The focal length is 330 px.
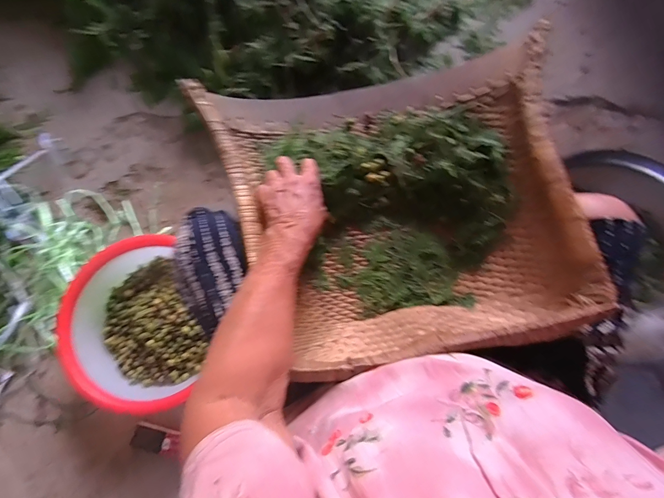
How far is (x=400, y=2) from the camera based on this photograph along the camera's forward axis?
2.960 ft

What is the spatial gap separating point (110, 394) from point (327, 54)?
3.049 ft

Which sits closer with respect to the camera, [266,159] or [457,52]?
[266,159]

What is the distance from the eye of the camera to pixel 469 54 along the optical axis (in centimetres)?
90.5

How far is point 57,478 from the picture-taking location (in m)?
0.677

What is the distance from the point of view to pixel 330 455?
0.844 feet

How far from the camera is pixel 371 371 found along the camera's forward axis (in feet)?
1.100

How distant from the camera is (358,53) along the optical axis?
844 mm

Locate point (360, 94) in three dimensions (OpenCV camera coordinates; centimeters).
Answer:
(4.5, -25.4, 54.4)

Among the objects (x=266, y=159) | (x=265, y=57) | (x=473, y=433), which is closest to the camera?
(x=473, y=433)

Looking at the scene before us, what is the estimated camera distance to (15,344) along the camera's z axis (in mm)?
712

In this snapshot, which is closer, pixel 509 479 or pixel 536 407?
pixel 509 479

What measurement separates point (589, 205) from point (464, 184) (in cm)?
15.8

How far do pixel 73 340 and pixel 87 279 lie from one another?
0.133 metres

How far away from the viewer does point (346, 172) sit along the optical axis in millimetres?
478

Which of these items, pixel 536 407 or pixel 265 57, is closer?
pixel 536 407

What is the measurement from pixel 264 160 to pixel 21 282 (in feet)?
2.427

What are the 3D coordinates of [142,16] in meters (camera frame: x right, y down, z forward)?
(-0.490, -0.600, 0.834)

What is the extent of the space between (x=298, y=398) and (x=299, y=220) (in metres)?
0.208

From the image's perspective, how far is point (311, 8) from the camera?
779 mm

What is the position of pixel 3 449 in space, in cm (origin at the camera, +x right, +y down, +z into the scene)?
(-71.7, 43.7, 67.2)

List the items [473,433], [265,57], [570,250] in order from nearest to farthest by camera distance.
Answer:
[473,433], [570,250], [265,57]

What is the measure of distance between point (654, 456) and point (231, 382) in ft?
1.132
